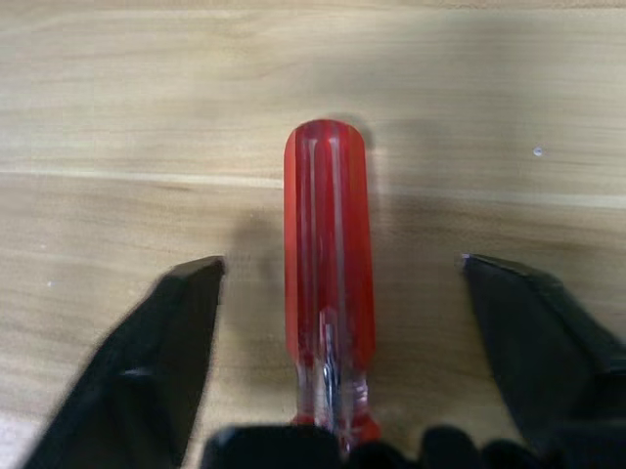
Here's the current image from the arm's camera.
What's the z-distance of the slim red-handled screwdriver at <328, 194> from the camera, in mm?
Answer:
About 108 mm
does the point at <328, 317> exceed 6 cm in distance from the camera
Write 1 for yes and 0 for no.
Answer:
1
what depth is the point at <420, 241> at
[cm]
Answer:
About 11.1 cm
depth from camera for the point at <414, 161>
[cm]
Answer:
About 11.7 cm
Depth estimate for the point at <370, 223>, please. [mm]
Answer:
About 115 mm
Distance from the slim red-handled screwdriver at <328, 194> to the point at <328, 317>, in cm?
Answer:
About 3.4 cm
